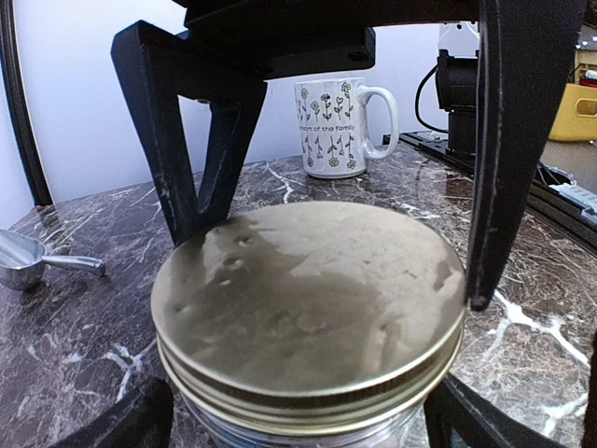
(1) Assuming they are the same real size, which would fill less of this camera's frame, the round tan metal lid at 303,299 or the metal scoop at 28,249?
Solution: the metal scoop
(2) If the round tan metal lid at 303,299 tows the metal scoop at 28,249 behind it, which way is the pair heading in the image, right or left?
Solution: right
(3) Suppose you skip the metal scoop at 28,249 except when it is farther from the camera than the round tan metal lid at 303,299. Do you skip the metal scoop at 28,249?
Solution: no
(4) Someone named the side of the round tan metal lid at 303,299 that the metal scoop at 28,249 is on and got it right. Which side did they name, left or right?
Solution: left
